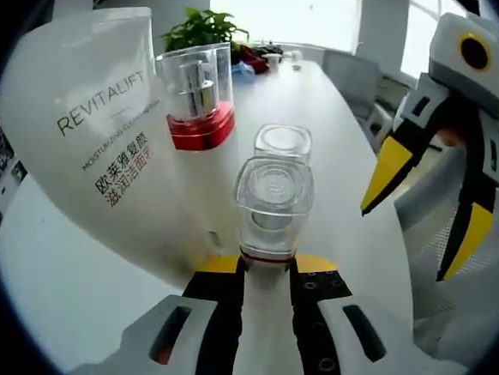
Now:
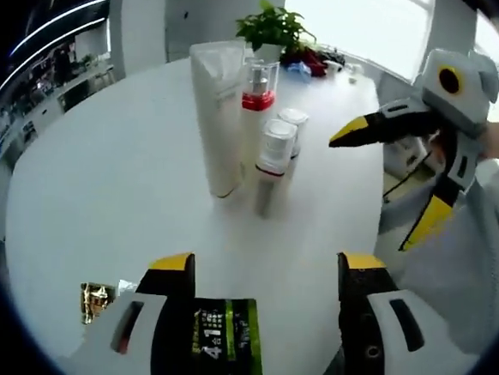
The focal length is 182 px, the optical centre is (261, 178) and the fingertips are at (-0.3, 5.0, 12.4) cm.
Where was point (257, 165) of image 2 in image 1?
[244, 251]
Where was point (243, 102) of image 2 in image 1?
[176, 140]
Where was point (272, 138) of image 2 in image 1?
[264, 216]
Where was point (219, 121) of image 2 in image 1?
[124, 219]
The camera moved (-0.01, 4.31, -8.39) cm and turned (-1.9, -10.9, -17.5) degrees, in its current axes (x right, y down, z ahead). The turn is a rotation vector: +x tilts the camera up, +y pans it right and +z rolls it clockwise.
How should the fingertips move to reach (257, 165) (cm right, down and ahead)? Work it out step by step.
Same point in image 1: (244, 251)
Lens distortion: small
Corrected for the turn = (244, 251) rotated by (1.9, 10.9, 17.5) degrees = (258, 240)
Disparity in y = 240 − 165 = 75 px
Pixels from centre = 240 − 178 = 62 px
Depth = (focal length × move down − pixels from centre × move ahead) / disparity = (182 × 4.31 − 62 × (-8.39)) / 75 = (784.42 − (-520.18)) / 75 = 1304.6 / 75 = 17.4 cm
Right of the camera = (x − centre x) × depth / focal length = (257 − 261) × 17.4 / 182 = -0.4 cm
Down from the camera = (y − centre y) × depth / focal length = (165 − 178) × 17.4 / 182 = -1.2 cm
From the fingertips = (right, down, depth) − fingertips = (-0.4, -1.2, 17.4) − (-0.3, 5.0, 12.4) = (-0.1, -6.2, 5.0) cm
Would the fingertips close on that exact spot? no
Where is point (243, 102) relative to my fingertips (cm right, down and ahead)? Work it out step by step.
Same point in image 1: (176, 140)
Lens distortion: too large to triangulate
Depth ≈ 16.6 cm
Right of the camera ≈ -1.8 cm
Down from the camera ≈ -7.4 cm
From the fingertips = (right, down, depth) − fingertips = (-1.8, -7.4, 16.6) − (-0.3, 5.0, 12.4) = (-1.5, -12.4, 4.2) cm
Would the fingertips close on that exact spot? no
